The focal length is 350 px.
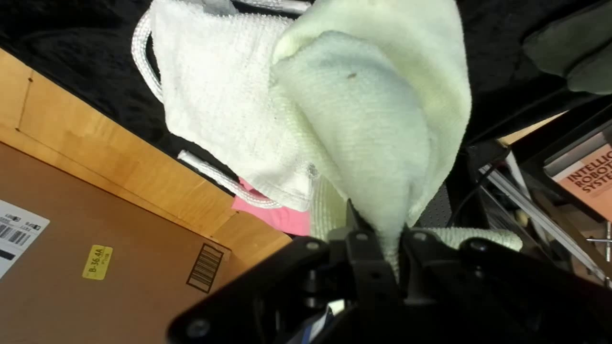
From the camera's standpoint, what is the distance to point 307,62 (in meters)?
0.16

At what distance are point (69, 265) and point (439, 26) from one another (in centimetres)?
50.1

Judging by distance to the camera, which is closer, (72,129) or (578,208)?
(72,129)

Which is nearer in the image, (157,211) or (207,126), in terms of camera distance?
(207,126)

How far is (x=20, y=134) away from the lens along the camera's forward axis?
49.0 centimetres

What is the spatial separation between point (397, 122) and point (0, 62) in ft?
1.62

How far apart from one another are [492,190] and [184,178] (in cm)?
132.2

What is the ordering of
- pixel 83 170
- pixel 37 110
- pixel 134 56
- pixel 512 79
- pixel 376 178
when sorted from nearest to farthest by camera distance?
pixel 376 178 → pixel 512 79 → pixel 134 56 → pixel 37 110 → pixel 83 170

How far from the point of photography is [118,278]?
18.62 inches

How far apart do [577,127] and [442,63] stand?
0.80 metres

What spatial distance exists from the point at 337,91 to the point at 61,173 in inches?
20.90

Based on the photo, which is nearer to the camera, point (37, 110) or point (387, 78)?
point (387, 78)

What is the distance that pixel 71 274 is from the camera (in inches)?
17.56

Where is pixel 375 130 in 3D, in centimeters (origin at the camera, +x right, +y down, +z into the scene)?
(2.8, -1.8, 14.6)

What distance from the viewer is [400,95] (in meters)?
0.15

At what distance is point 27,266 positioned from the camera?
16.80 inches

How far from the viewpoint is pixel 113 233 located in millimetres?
506

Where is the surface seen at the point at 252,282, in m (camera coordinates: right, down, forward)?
(-0.016, 0.031, 0.101)

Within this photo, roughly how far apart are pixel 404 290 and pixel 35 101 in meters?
0.52

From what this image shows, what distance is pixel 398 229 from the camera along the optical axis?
0.14 meters

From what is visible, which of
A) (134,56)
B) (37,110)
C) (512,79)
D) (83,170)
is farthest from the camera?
(83,170)

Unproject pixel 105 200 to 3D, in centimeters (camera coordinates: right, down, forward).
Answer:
(-30.7, 4.0, 53.2)

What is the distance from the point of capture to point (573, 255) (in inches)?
60.45
